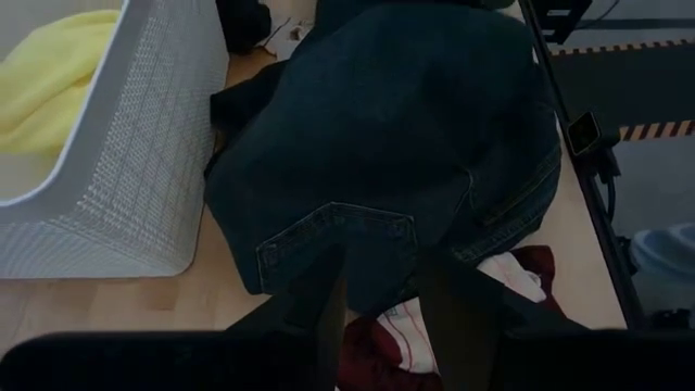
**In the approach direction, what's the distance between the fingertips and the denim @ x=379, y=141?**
Roughly 16.2 centimeters

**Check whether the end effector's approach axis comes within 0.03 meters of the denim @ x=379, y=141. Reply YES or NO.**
YES

